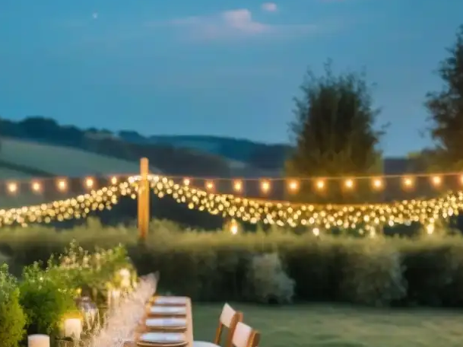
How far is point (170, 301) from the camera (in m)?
5.49
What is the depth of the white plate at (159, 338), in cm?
356.1
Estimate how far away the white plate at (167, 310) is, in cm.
482.8
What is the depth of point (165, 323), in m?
4.18
